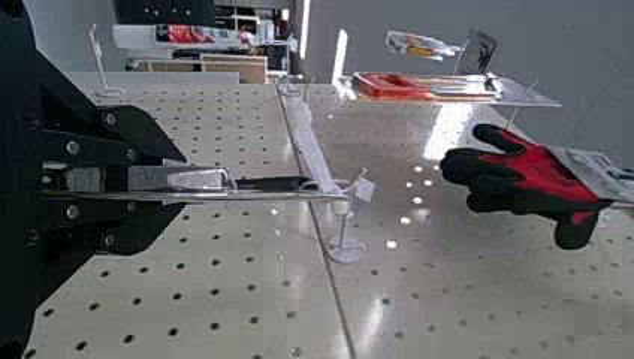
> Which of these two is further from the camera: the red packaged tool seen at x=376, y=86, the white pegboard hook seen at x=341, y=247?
red packaged tool
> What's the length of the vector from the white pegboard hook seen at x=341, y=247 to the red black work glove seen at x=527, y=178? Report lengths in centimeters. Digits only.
17.2
